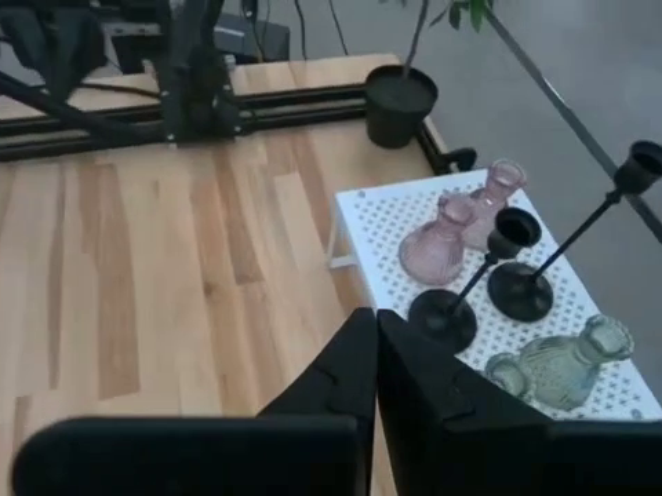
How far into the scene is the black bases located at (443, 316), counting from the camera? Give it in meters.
approximately 0.429 meters
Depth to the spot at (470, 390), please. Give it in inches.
approximately 2.6 inches
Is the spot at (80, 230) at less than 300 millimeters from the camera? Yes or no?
no
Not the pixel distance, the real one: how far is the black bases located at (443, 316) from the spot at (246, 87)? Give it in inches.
approximately 24.0 inches
